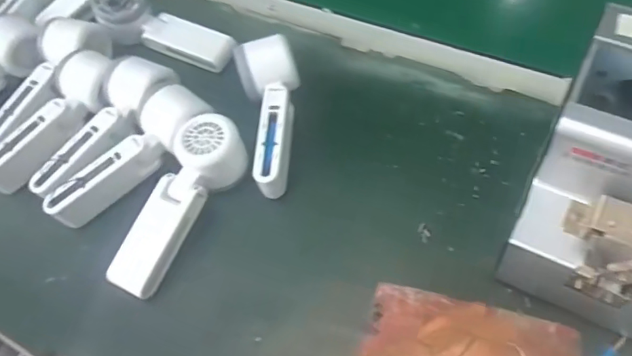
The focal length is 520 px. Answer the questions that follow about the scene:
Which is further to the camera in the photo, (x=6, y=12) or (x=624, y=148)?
(x=6, y=12)

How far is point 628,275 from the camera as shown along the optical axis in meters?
0.328

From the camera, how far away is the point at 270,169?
46.2 cm

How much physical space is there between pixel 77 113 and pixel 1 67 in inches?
5.25

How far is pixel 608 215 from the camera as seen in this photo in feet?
1.078

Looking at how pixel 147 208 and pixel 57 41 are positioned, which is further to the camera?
pixel 57 41

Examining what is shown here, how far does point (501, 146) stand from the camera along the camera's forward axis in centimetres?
47.7

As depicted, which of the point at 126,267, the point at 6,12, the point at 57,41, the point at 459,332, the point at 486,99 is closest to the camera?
the point at 459,332

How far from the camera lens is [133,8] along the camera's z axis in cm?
58.8

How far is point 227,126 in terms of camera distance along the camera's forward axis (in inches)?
18.93

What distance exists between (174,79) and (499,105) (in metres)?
0.326

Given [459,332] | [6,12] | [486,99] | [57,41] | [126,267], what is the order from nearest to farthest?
[459,332] → [126,267] → [486,99] → [57,41] → [6,12]

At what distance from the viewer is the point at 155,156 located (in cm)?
50.3

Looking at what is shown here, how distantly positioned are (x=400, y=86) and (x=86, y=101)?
318 mm

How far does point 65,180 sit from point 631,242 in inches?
17.85

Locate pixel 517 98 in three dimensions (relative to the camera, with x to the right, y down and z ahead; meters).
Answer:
(0.197, -0.077, 0.496)

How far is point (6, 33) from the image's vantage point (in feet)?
1.956

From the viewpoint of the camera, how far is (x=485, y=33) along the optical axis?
1767mm

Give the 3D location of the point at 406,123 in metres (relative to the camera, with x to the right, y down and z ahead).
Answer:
(0.089, -0.054, 0.507)

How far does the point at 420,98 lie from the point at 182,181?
0.242 meters

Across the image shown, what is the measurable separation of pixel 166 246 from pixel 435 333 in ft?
0.813

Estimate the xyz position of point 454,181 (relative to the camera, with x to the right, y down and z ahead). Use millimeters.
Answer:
(127, 3, 471)
